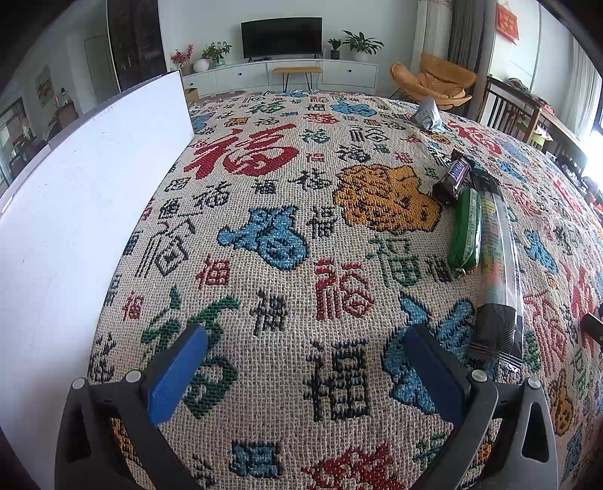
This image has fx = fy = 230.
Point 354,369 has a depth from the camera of 10.1 cm.
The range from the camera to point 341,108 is 30.7 cm.
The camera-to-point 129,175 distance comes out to 14.1 cm.
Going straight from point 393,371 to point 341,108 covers 35.9 cm.
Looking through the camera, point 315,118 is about 27.2 cm away.
